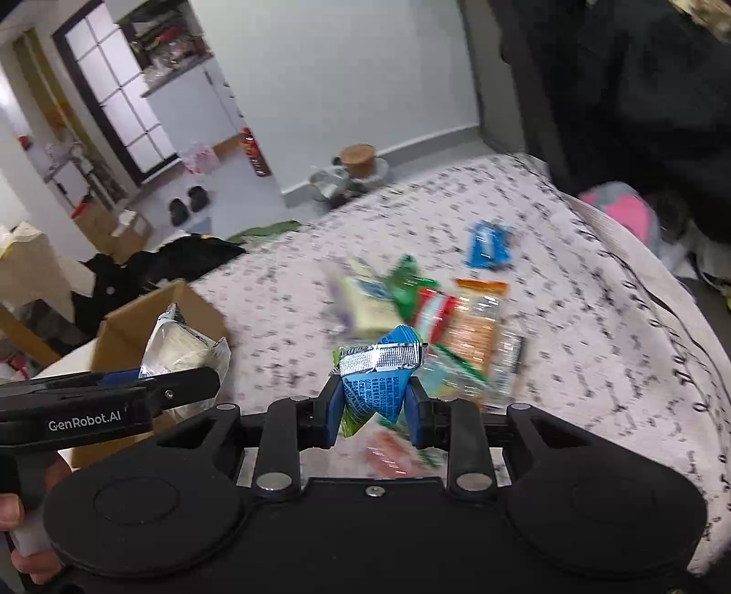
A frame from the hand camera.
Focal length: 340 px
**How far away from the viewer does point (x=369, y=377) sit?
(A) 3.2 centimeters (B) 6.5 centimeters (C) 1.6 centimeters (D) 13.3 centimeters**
(D) 13.3 centimeters

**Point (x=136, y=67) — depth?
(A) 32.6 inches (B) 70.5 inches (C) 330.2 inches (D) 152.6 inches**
(B) 70.5 inches

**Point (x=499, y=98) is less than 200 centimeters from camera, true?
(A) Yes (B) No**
(A) Yes

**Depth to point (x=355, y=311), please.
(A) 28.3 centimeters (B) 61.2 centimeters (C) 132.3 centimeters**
(A) 28.3 centimeters

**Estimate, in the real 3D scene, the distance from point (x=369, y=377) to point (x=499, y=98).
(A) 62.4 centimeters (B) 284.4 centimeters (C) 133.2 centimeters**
(C) 133.2 centimeters

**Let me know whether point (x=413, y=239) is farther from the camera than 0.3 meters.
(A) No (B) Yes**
(B) Yes

